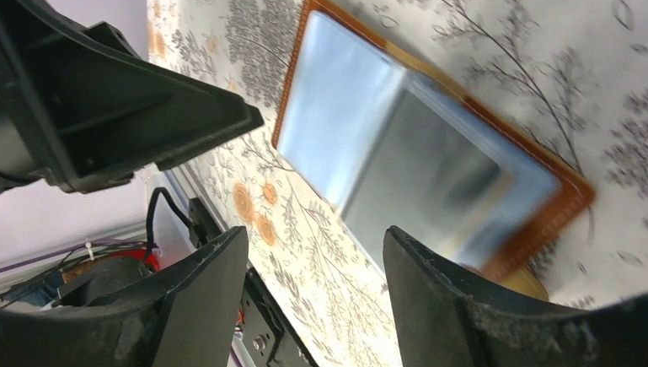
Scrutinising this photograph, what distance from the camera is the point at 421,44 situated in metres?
0.16

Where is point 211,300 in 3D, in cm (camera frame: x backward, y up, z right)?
(-9.8, -3.2, -3.1)

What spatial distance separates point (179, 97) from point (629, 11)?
167mm

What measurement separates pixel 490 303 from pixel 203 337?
0.07 metres

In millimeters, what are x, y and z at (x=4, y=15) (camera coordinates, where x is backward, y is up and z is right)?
(-145, 68, -130)

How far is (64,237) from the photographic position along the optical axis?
61.4 cm

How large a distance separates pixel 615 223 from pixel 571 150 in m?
0.03

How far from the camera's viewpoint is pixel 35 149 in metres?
0.16

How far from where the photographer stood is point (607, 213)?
121mm

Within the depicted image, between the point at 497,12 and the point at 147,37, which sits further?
the point at 147,37

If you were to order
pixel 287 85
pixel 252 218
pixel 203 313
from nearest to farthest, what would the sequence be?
pixel 203 313 < pixel 287 85 < pixel 252 218

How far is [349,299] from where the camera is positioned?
0.25m

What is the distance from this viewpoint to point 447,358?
7.5 centimetres

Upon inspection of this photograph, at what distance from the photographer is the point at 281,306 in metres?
0.33

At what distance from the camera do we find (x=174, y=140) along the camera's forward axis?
168mm

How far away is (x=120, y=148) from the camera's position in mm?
165

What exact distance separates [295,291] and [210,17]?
0.24 metres

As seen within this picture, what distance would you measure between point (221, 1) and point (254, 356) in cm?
35.7

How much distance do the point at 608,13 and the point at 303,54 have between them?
0.435 feet

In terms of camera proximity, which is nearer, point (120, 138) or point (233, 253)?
point (233, 253)

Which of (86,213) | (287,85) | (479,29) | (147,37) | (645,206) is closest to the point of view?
(645,206)

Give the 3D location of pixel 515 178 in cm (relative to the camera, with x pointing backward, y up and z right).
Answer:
(-13.5, 0.2, 7.0)

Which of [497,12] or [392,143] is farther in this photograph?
[392,143]
